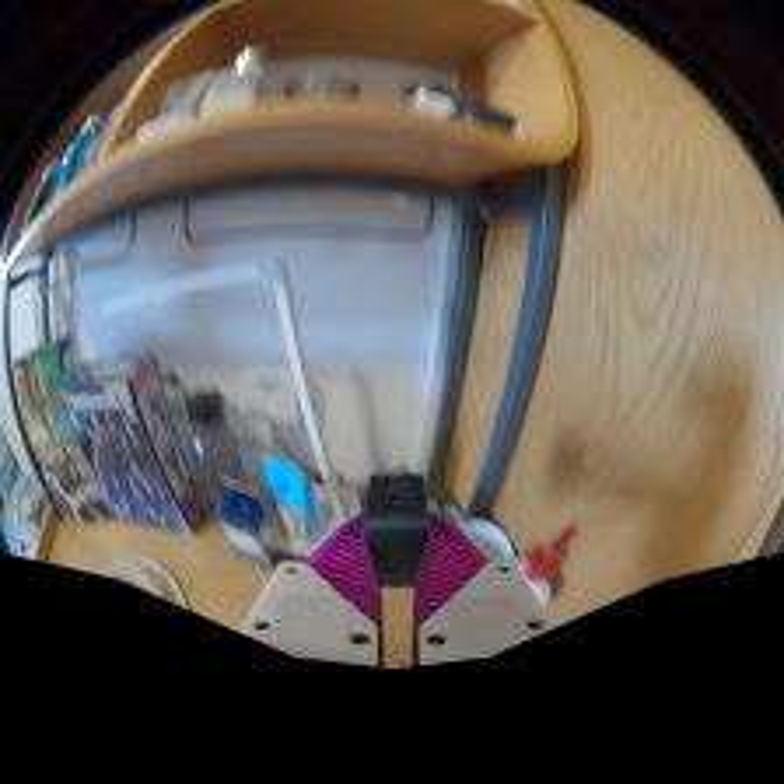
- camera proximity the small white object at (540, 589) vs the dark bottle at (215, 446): small white object
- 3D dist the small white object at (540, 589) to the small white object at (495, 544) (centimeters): 15
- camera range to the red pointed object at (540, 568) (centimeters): 24
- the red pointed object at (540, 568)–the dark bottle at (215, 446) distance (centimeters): 42
